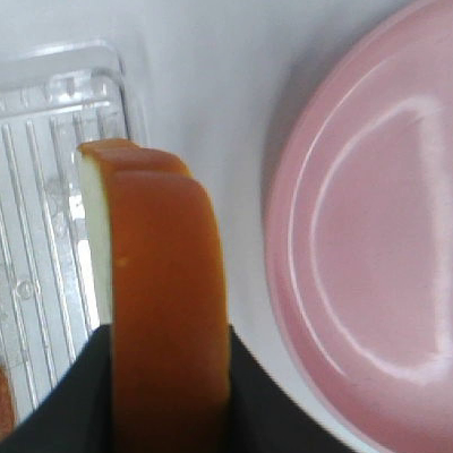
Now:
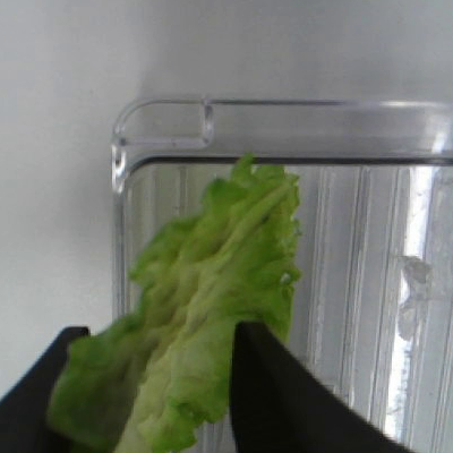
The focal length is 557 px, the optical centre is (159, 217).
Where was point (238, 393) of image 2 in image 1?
on the gripper
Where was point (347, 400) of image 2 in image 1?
[40, 288]
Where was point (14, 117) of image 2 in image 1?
out of view
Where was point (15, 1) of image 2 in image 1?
out of view
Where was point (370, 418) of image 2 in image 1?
[60, 298]
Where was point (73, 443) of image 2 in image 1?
on the gripper
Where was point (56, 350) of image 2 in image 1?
on the gripper
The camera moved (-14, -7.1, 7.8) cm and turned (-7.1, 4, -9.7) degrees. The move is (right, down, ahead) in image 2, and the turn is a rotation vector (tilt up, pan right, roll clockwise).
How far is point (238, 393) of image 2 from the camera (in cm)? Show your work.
Match in image 1: it moves with the camera, so can't triangulate
Estimated depth ≈ 11.2 cm
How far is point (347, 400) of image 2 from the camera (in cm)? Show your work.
Match in image 1: (40, 288)
Lens distortion: small
Without the rotation = (40, 288) rotated by (7.1, -4, 9.7) degrees = (-5, 195)
Parallax in x = -5 - 347 = -352 px
Pixels from centre = -5 - 159 = -164 px
Depth = (focal length × move right - pixels from centre × move ahead) / parallax = (557 × (-14) - (-164) × 7.8) / (-352) = (-7798 - (-1279.2)) / (-352) = -6518.8 / (-352) = 18.5 cm
